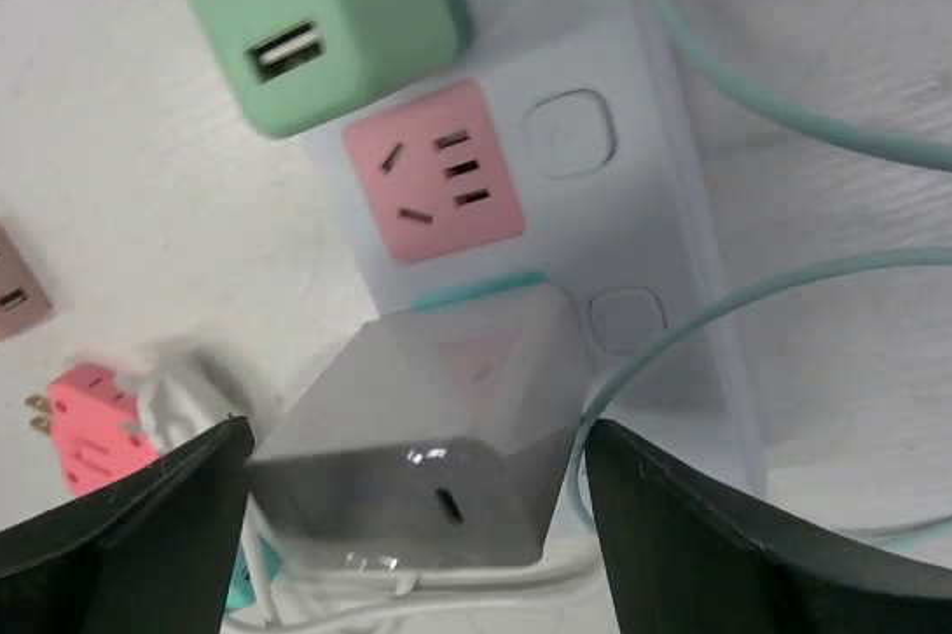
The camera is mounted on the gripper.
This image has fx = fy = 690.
The green plug sits on which side of the fingers, left or right? -> Hmm, left.
If I'm looking through this camera, how far away is the green plug in centimeters? -> 9.3 cm, roughly.
